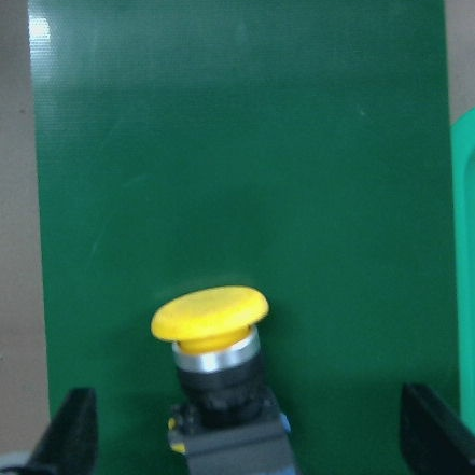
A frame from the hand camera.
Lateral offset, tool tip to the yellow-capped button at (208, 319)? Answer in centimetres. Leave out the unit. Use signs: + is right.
-1.2

